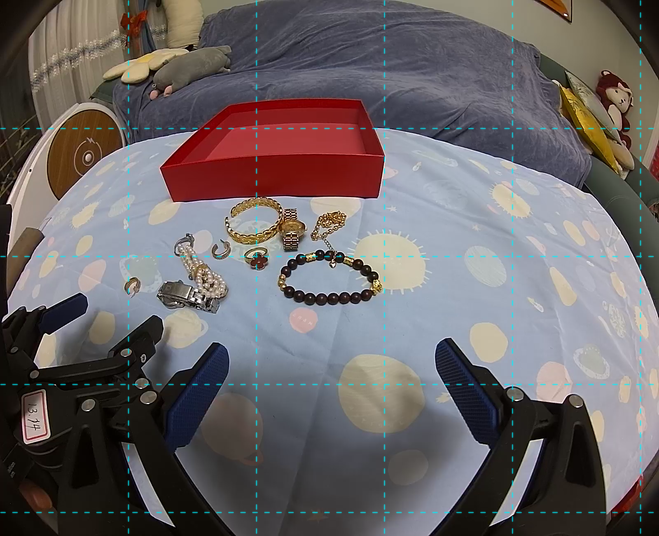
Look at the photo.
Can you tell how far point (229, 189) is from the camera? Roughly 9.7 inches.
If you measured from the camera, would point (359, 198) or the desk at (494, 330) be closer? It's the desk at (494, 330).
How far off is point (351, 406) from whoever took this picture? Roughly 5.2 inches from the viewpoint.
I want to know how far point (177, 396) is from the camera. Close to 2.6 inches.
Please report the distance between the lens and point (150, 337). Approximately 4.8 inches.
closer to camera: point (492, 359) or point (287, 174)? Point (492, 359).
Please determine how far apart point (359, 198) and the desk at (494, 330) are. ~7.1 inches
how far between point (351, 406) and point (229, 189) About 9.2 inches, straight-line.
